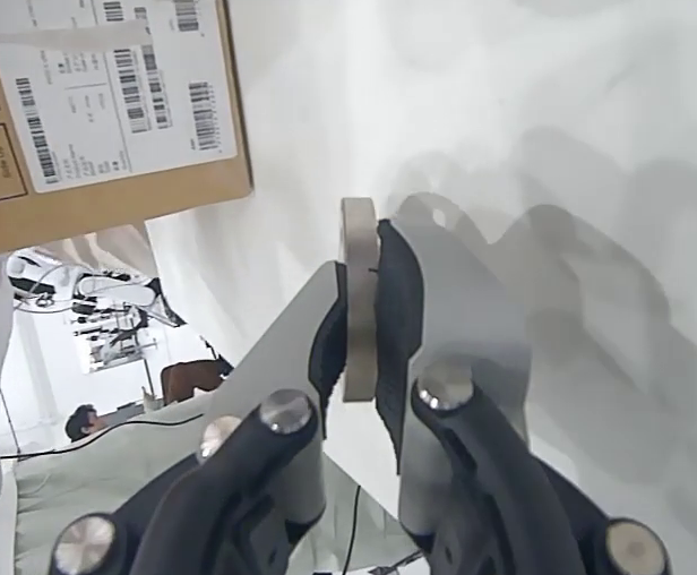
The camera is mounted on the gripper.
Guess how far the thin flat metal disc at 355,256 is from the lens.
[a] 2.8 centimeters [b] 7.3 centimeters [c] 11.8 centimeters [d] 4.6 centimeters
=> c
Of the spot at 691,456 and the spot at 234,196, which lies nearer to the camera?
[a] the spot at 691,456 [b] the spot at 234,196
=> a
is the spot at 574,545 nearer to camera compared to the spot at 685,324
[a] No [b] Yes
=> b
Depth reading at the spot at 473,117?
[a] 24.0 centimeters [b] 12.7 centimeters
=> b
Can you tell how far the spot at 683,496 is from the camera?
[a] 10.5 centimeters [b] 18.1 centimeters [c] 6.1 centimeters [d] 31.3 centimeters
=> a
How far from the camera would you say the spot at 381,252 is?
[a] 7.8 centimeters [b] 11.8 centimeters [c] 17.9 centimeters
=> b
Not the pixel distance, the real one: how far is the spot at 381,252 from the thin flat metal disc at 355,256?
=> 0.6 centimeters
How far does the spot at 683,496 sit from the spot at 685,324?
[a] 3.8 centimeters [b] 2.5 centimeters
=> a
